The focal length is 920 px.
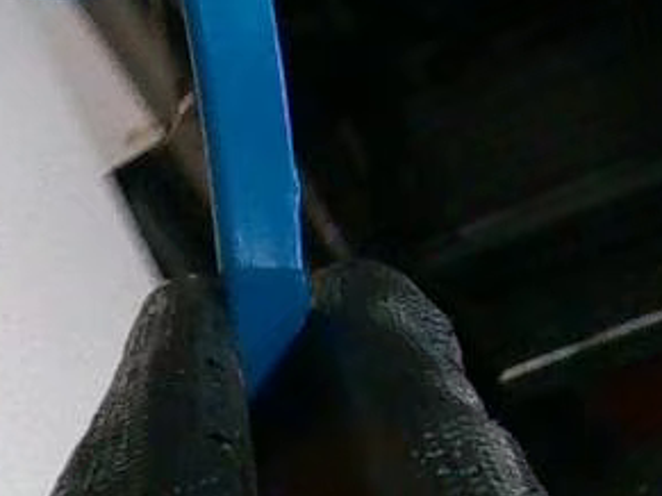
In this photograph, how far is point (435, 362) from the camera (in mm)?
78

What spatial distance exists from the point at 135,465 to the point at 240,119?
0.106ft

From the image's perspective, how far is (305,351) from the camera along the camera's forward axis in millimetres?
85

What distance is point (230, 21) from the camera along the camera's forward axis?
0.080 metres

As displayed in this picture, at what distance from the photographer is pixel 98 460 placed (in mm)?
68

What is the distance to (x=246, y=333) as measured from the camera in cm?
8.5

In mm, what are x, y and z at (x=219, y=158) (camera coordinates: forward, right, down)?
(82, -10, -8)

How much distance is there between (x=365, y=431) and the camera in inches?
2.79

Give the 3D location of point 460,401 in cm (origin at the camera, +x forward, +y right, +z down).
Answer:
(7.4, 1.0, 1.2)

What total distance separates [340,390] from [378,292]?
0.014 m

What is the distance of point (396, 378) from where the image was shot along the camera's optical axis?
0.075 meters

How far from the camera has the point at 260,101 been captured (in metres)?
0.082

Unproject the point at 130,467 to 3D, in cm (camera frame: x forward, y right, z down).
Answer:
(6.6, -1.5, 1.6)

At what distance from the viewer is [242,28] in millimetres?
80
